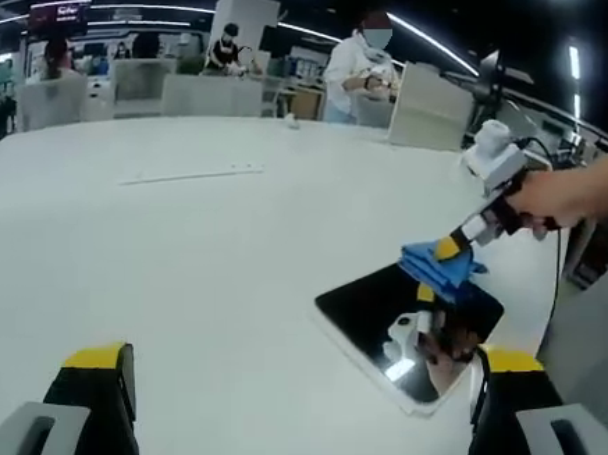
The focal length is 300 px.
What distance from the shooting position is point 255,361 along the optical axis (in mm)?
237

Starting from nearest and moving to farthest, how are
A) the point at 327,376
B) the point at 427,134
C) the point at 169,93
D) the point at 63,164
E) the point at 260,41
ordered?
1. the point at 327,376
2. the point at 63,164
3. the point at 169,93
4. the point at 427,134
5. the point at 260,41

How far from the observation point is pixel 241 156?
78.2 cm

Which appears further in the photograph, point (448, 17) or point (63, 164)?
point (448, 17)

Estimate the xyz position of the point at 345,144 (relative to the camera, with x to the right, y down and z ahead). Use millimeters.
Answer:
(176, -352, 1205)

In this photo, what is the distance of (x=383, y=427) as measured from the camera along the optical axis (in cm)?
19.2

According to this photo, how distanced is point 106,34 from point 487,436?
15.148 ft

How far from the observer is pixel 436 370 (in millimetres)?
247

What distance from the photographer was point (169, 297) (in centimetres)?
28.3

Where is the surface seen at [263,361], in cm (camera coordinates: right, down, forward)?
(-3.5, 11.7, 23.8)

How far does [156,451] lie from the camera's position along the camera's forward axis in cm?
14.2

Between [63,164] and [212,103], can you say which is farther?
[212,103]

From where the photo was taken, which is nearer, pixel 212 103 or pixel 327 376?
pixel 327 376

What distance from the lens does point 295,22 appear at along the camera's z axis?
134.12 inches

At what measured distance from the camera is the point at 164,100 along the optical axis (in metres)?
1.141

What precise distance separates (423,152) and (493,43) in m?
3.802

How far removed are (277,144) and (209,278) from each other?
750 mm

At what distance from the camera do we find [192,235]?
395mm

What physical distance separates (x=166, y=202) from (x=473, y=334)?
50.5 centimetres

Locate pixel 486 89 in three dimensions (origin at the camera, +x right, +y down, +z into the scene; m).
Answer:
(1.379, -1.049, 1.744)

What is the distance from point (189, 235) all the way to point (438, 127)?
57.92 inches

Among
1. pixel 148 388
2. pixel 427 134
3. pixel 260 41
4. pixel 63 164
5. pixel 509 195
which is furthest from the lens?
pixel 260 41

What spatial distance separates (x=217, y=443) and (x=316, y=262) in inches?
10.46
